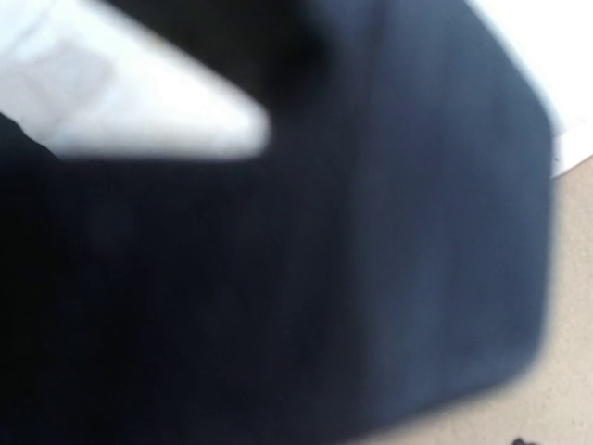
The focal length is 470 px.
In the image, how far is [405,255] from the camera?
0.453ft

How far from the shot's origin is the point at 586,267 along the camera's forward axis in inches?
6.68
